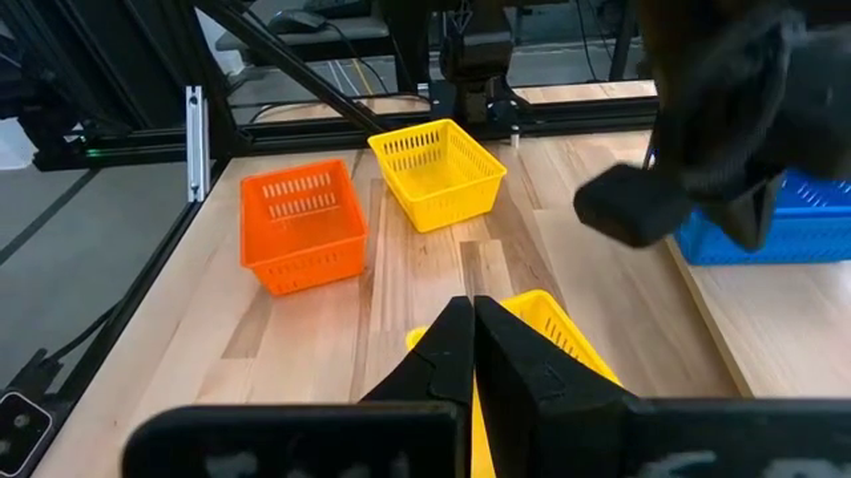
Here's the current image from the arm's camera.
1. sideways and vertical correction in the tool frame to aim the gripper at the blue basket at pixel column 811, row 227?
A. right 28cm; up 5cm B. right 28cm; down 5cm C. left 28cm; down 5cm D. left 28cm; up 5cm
B
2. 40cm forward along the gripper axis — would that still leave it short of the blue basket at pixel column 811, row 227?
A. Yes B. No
B
